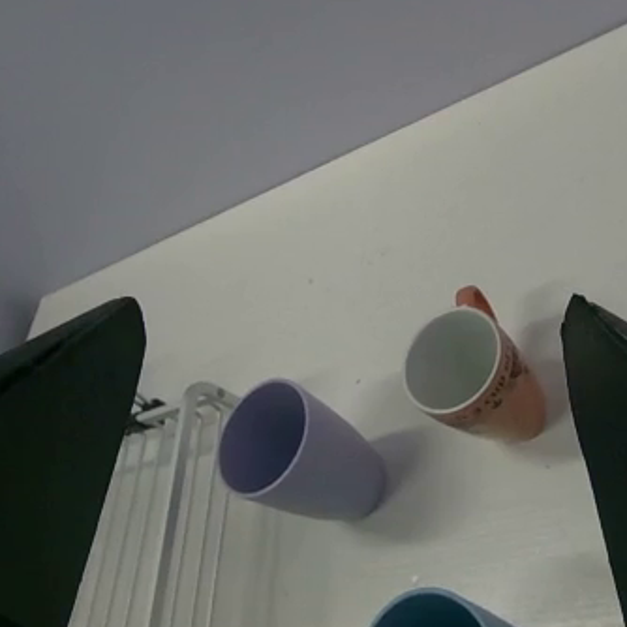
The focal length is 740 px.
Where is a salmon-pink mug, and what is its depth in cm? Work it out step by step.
Position in the image: (466, 372)
Opposite edges: (431, 321), (505, 440)
Size in the image = sqrt((505 - 431)**2 + (440 - 321)**2) = 140 px
True size ~ 8.7 cm
Distance from the camera = focal length * true size / size in the image = 740 * 8.7 / 140 = 46.0 cm
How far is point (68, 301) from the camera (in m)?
0.967
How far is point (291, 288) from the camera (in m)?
0.705
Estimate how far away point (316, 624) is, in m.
0.497
